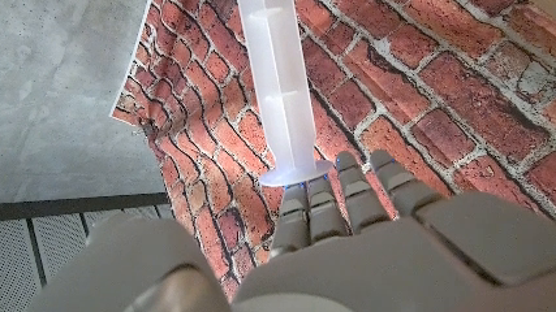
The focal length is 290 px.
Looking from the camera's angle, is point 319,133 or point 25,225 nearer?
point 319,133

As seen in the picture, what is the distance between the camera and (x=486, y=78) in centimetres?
44.8

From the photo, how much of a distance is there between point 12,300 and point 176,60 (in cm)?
98.5

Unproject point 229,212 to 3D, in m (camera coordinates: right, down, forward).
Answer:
(-0.121, 0.132, 0.727)

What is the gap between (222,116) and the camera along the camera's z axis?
76.4 centimetres

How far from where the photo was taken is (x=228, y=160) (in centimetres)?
77.5

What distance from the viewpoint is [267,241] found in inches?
24.90

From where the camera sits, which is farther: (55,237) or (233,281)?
(55,237)

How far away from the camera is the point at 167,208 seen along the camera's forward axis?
1.803 meters

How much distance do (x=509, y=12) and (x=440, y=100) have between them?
169mm

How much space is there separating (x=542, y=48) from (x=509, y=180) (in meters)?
0.194

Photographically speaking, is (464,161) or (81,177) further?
(81,177)

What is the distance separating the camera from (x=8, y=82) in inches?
35.56

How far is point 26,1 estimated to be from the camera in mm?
790

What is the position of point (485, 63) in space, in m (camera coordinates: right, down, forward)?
(0.324, -0.134, 0.454)

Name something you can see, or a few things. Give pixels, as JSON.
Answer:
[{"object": "round flange", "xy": [294, 168]}]

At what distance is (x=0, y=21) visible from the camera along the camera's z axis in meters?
0.785

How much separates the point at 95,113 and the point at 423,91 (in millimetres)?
1183
